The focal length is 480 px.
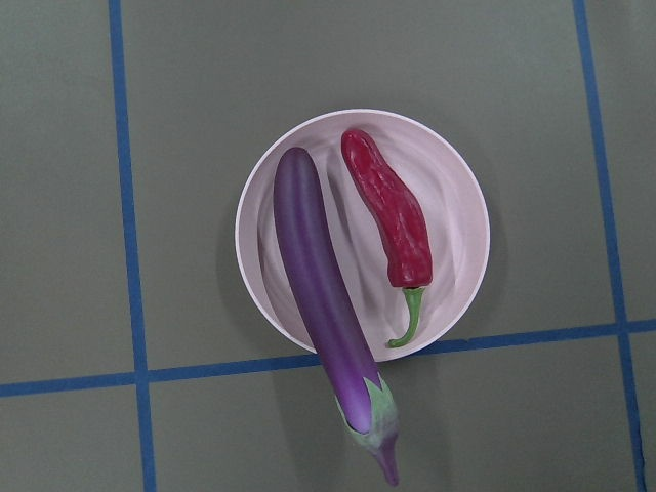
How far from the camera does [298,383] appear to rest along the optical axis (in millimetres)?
393

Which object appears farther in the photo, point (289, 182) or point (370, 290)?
point (370, 290)

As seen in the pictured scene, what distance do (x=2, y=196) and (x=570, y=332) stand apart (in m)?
0.490

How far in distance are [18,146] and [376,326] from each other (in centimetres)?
33.4

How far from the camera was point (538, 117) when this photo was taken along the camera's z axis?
1.355ft

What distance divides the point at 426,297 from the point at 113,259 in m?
0.261

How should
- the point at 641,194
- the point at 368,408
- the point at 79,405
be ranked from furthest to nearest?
1. the point at 641,194
2. the point at 79,405
3. the point at 368,408

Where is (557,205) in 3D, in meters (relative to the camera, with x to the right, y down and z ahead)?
(0.197, -0.037, 0.409)

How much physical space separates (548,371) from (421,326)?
0.389 feet

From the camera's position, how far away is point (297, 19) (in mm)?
412

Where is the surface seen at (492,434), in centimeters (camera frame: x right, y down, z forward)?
(13.7, 15.5, 39.6)

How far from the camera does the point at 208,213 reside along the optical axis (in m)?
0.399

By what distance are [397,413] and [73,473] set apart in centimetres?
26.8

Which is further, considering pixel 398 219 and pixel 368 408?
pixel 398 219

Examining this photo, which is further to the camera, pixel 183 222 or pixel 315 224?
pixel 183 222

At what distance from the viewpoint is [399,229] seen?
362mm

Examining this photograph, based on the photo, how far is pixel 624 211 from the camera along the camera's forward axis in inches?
16.17

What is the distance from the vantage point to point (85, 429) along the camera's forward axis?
1.264 ft

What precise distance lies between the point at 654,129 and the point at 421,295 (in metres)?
0.259

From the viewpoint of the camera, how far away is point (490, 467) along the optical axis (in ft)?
1.294

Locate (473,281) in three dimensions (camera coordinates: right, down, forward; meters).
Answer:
(0.116, 0.027, 0.379)

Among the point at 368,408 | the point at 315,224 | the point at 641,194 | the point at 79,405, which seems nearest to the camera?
the point at 368,408

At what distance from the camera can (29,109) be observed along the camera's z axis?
39.9cm
